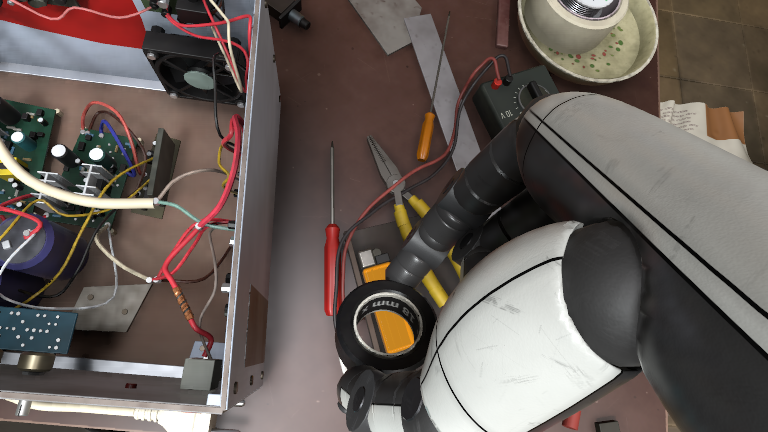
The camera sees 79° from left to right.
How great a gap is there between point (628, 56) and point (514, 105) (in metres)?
0.157

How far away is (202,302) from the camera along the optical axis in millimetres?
337

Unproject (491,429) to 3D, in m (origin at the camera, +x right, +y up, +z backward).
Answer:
(0.027, -0.053, -0.116)

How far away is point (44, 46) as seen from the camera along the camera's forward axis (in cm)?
34.0

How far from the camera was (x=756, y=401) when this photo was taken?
0.219ft

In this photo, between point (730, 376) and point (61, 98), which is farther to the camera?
point (61, 98)

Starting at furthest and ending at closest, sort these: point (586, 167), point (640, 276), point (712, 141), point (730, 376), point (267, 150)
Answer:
point (712, 141) > point (267, 150) > point (586, 167) > point (640, 276) > point (730, 376)

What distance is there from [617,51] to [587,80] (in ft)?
0.226

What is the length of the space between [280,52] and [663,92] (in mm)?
1009

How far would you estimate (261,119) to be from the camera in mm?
276

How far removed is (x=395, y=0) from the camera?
43.6 cm

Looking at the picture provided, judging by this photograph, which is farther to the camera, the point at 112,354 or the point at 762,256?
the point at 112,354

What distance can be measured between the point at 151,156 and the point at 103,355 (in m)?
0.145

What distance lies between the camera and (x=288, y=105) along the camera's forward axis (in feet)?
1.296

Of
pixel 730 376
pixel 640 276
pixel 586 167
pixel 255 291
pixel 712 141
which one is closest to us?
pixel 730 376

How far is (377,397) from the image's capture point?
0.165 meters

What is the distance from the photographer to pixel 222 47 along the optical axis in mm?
284

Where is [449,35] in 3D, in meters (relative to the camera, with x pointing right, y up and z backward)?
(0.061, 0.169, -0.437)

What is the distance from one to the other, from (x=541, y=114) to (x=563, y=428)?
0.295 metres

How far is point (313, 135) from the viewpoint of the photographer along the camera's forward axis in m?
0.391

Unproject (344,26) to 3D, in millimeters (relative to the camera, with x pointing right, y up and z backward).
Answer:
(-36, 172, -424)

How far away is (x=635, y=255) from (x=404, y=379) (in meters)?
0.091

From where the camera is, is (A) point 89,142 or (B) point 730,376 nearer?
(B) point 730,376
